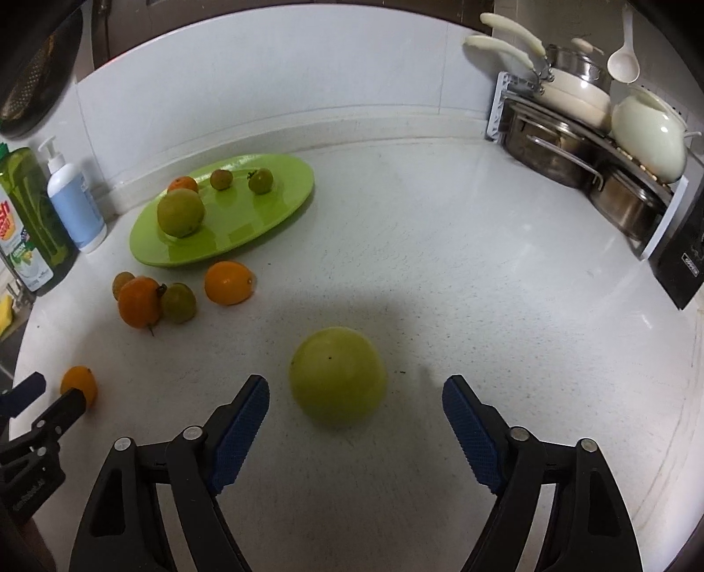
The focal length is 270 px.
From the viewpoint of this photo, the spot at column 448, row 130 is 43.1 cm away.
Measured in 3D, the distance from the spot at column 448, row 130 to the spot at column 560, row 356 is 46.6 cm.
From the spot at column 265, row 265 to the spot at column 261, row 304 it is 4.2 cm.
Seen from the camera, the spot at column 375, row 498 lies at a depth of 11.3 cm.
